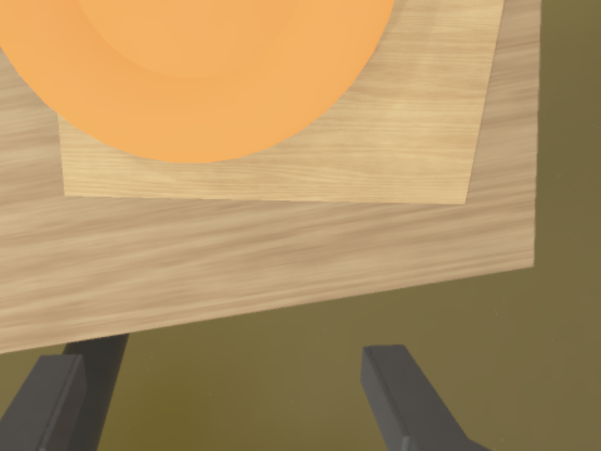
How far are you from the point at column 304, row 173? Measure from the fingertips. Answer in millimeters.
278 millimetres

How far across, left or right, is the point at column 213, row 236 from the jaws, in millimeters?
5 millimetres left

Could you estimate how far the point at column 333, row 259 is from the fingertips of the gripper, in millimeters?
300 millimetres

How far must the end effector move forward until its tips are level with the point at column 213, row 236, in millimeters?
272 millimetres

